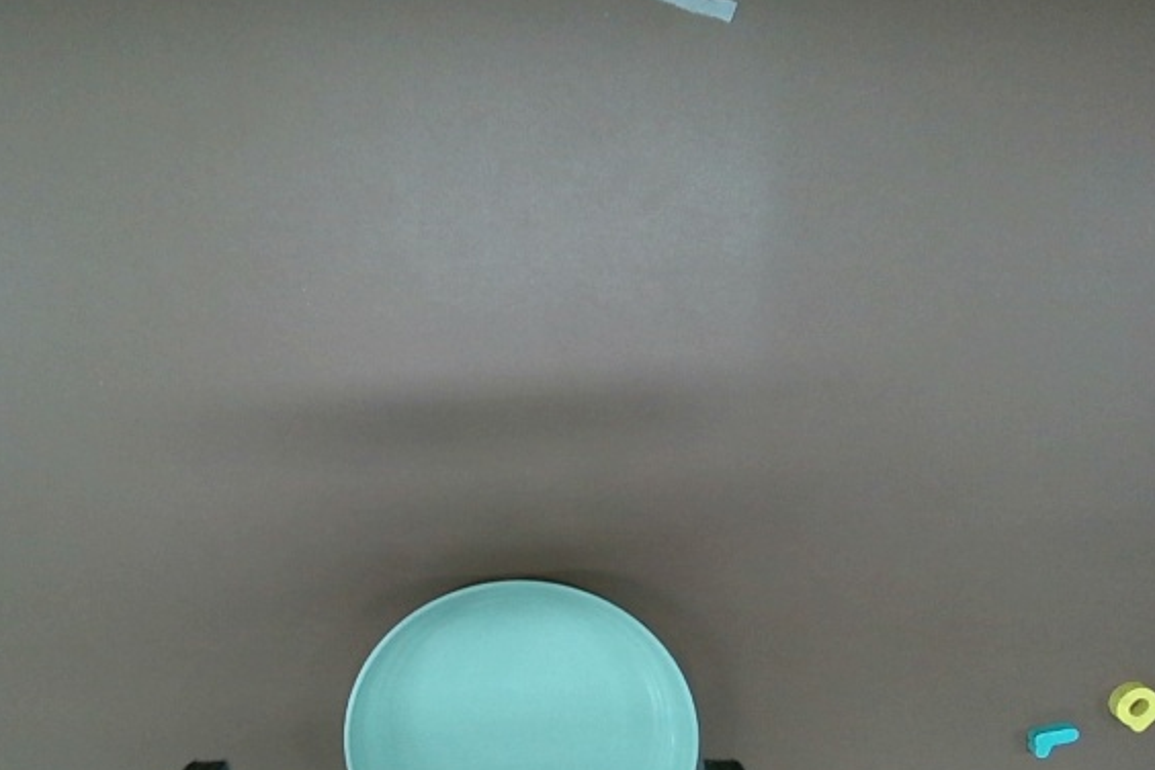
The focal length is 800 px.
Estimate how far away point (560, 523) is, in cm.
44.1
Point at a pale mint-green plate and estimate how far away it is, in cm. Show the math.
Pixel: (523, 723)
Edges: (345, 739), (697, 739)
Apparent span = 697 - 345 = 352 px
Actual span ≈ 19.7 cm
Depth = focal length * actual span / apparent span = 800 * 19.7 / 352 = 44.8 cm
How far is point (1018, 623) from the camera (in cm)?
45.0
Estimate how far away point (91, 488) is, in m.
0.440
